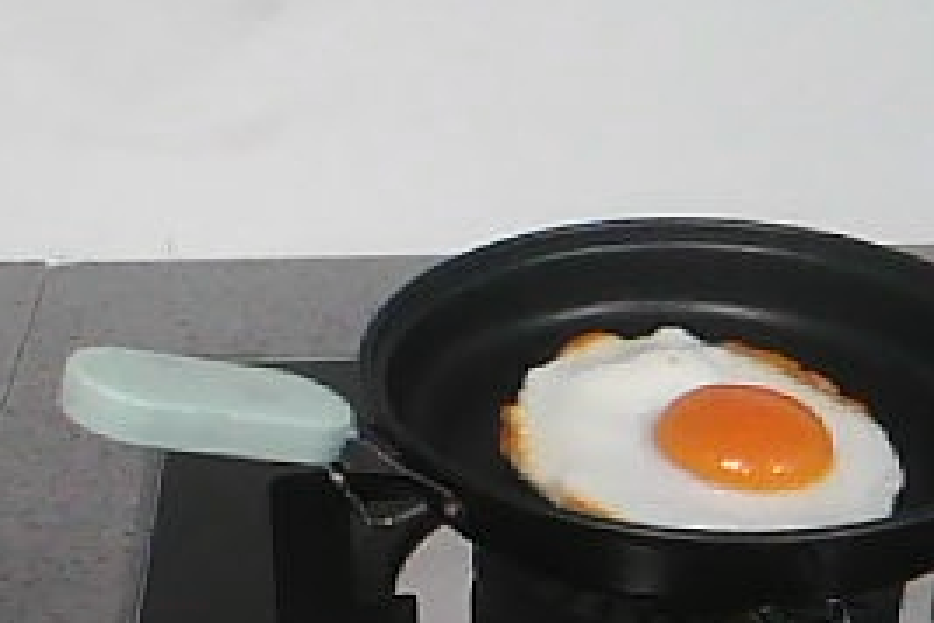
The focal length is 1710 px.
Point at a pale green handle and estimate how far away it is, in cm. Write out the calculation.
Position in the image: (148, 397)
Edges: (61, 388), (356, 425)
Size in the image = √((356 − 61)² + (425 − 388)²) = 297 px
Physical size ≈ 6.3 cm
Distance from the camera = focal length × physical size / size in the image = 1710 × 6.3 / 297 = 36.3 cm
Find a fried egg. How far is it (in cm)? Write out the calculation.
Position in the image: (666, 428)
Edges: (502, 416), (886, 440)
Size in the image = √((886 − 502)² + (440 − 416)²) = 385 px
Physical size ≈ 9.2 cm
Distance from the camera = focal length × physical size / size in the image = 1710 × 9.2 / 385 = 40.9 cm
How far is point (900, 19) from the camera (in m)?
0.657
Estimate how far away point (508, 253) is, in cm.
48.6
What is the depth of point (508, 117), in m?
0.676
